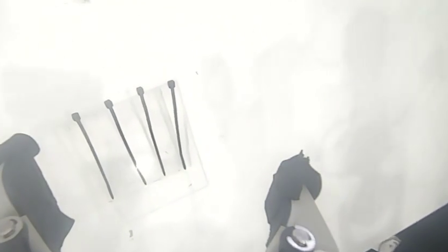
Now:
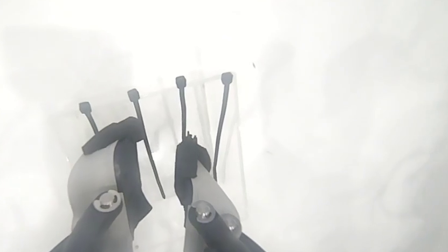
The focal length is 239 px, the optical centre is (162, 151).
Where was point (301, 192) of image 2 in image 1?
[253, 165]
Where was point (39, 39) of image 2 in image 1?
[33, 72]
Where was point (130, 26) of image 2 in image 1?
[99, 55]
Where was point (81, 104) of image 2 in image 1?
[72, 115]
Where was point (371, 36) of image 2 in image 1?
[278, 40]
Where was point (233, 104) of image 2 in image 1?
[185, 102]
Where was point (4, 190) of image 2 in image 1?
hidden
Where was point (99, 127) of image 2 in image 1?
[85, 132]
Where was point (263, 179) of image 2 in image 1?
[221, 158]
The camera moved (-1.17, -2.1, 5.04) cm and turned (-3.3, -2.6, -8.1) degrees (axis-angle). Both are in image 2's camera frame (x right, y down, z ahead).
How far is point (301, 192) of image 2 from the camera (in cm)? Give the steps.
Match in image 1: (253, 165)
Lens distortion: small
With the camera's turn undone = (253, 165) rotated by (3.3, 2.6, 8.1) degrees = (263, 165)
Disparity in x = 263 - 301 = -38 px
Pixels from centre = 263 - 162 = 101 px
Depth = (focal length * move right - pixels from centre * move ahead) / disparity = (239 * (-1.17) - 101 * 5.04) / (-38) = (-279.63 - 509.04) / (-38) = -788.67 / (-38) = 20.8 cm
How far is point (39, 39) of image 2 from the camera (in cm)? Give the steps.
Match in image 1: (33, 72)
Lens distortion: small
With the camera's turn undone = (33, 72) rotated by (3.3, 2.6, 8.1) degrees = (57, 42)
Disparity in x = 57 - 39 = 18 px
Pixels from centre = 57 - 162 = -105 px
Depth = (focal length * move right - pixels from centre * move ahead) / disparity = (239 * (-1.17) - (-105) * 5.04) / 18 = (-279.63 - (-529.2)) / 18 = 249.57 / 18 = 13.9 cm
